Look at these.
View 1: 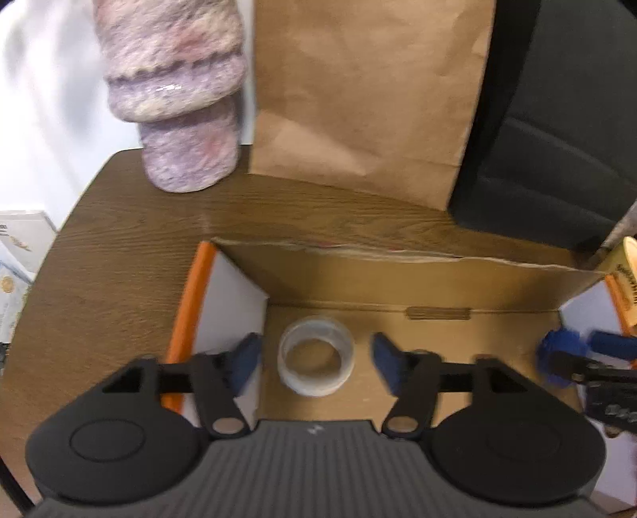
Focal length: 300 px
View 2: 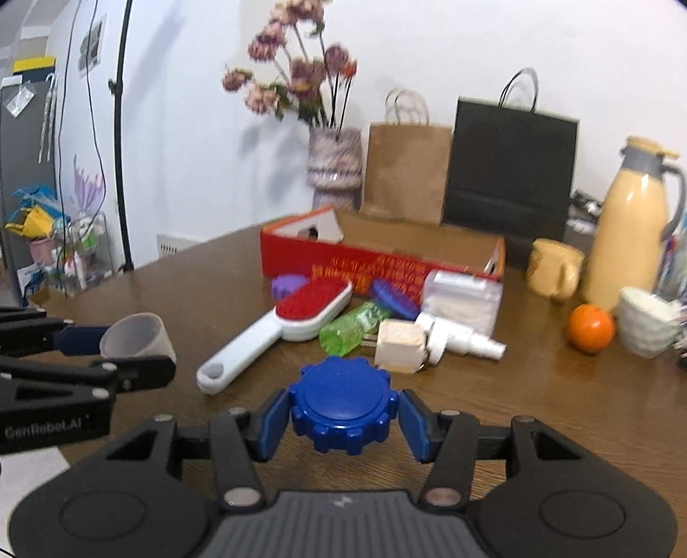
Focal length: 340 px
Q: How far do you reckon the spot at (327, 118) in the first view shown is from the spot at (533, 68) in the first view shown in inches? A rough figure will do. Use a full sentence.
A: A straight line from the spot at (327, 118) in the first view shown to the spot at (533, 68) in the first view shown would be 8 inches long.
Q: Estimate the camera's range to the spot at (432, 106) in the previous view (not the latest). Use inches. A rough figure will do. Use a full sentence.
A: The spot at (432, 106) in the previous view (not the latest) has a depth from the camera of 9 inches.
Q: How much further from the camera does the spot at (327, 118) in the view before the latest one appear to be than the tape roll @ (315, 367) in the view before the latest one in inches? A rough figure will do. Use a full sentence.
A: Along the optical axis, the spot at (327, 118) in the view before the latest one is offset behind the tape roll @ (315, 367) in the view before the latest one by 3 inches.
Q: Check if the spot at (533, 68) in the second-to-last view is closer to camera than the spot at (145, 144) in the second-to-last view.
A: Yes
